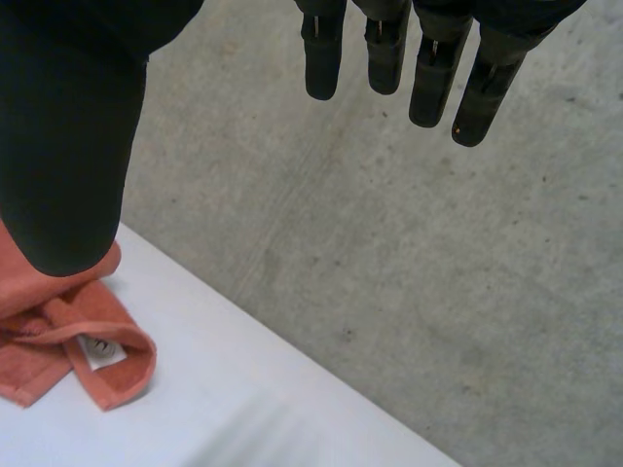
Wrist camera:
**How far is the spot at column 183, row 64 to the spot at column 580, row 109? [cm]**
69.3

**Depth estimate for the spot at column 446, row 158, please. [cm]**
60.9

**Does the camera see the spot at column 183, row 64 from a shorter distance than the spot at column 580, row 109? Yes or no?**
no

